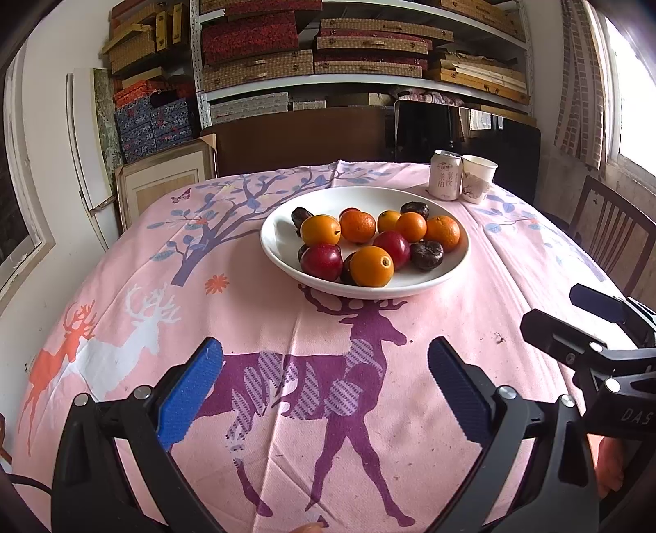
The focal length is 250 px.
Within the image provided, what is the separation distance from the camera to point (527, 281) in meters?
0.237

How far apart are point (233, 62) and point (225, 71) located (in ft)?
0.188

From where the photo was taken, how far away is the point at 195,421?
147 mm

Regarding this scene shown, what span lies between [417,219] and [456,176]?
0.228m

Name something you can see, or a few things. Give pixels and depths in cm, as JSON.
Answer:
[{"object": "worktop", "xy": [532, 262], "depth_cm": 26.2}]

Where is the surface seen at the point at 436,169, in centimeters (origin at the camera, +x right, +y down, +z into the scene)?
(20.7, -18.6, 41.1)

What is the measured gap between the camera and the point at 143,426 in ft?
0.157

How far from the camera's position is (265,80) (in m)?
0.893

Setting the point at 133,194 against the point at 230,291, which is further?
the point at 133,194

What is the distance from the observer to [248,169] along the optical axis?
110.9 centimetres

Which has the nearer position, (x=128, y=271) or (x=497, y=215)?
(x=128, y=271)

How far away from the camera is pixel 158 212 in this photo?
469 millimetres

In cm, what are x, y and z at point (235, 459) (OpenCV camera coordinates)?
(-6.0, 12.8, 12.7)

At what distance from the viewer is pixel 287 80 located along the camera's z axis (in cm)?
90.8

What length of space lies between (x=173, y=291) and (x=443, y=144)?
1.219 meters

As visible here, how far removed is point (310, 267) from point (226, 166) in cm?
110.5

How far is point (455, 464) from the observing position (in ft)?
0.366

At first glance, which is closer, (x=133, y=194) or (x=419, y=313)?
(x=419, y=313)
